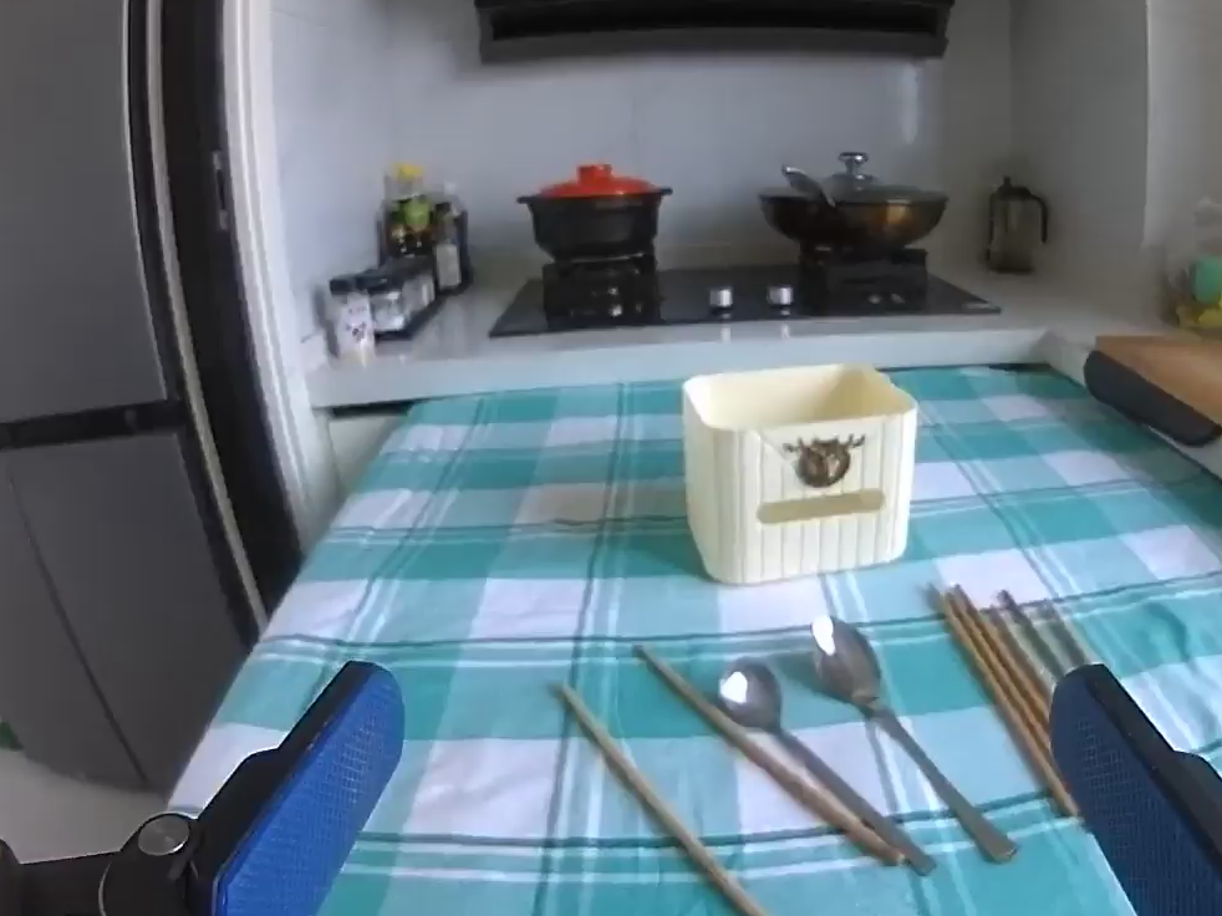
[INFO] estimated depth of the stove at 622,291 (centimeters): 116
[INFO] true width of the red-lidded pot (centimeters): 20
[INFO] closer one (the red-lidded pot, the cream utensil holder at 795,461): cream utensil holder
